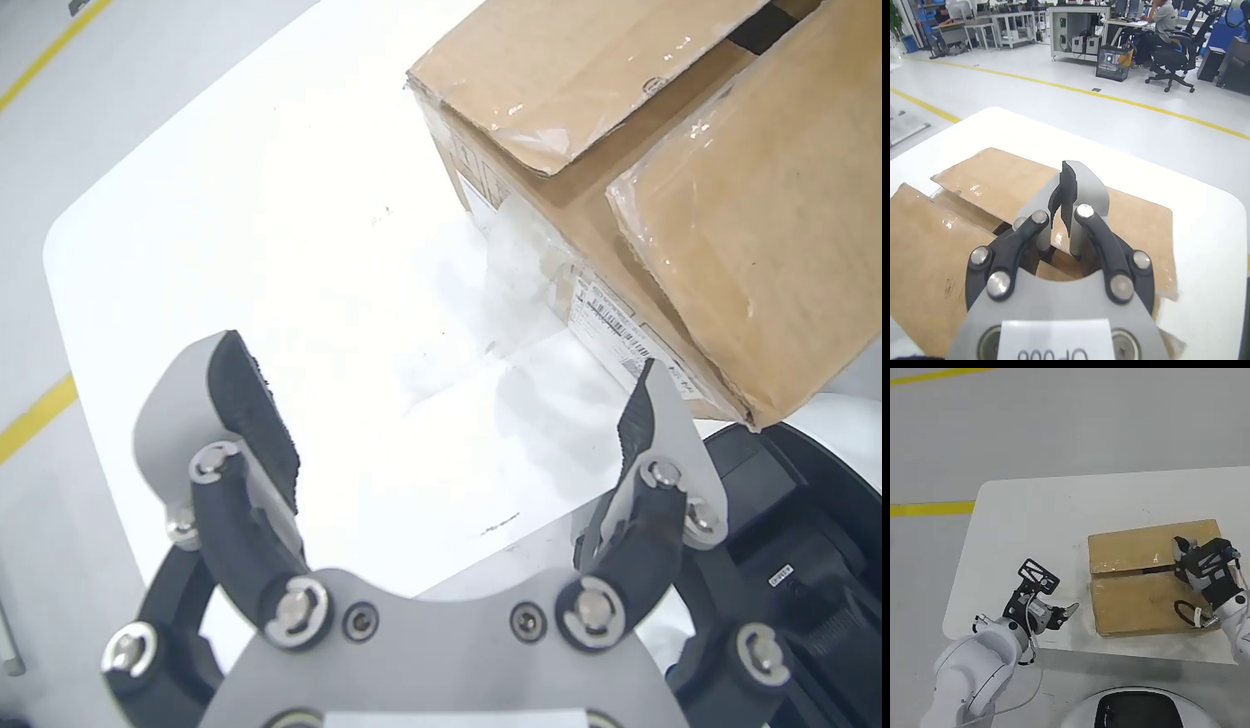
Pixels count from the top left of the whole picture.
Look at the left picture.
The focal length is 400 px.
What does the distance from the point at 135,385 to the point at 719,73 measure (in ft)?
1.835

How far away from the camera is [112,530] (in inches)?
46.06

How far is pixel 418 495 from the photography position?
350 millimetres

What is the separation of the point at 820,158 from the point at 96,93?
2.078m

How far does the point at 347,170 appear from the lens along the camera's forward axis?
1.281 feet

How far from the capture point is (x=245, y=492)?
0.077 m

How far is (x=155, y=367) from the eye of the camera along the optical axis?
1.397 ft

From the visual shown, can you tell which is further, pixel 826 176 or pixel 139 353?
pixel 139 353

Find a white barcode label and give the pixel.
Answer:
[614,321]

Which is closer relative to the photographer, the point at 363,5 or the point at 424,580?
the point at 424,580

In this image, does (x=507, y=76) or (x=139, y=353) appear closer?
(x=507, y=76)

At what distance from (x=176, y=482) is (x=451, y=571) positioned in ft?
0.994

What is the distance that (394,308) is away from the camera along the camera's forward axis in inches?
14.46

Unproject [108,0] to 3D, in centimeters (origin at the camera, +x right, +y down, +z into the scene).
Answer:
(-133.9, -144.5, 137.9)

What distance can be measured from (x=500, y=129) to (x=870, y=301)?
176 mm

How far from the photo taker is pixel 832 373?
14.5 centimetres

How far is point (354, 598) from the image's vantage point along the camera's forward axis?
0.206 feet

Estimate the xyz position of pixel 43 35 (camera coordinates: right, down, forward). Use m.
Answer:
(-1.711, -1.394, 1.455)
